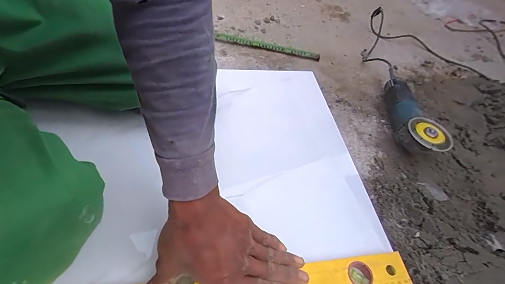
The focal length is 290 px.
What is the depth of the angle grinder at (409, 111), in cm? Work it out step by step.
Opposite edges: (386, 82), (445, 151)
Actual span: about 23.5 cm
Span in the image = sqrt((445 - 386)^2 + (151 - 82)^2) = 91 px
Depth = focal length * actual span / span in the image = 290 * 23.5 / 91 = 74.9 cm
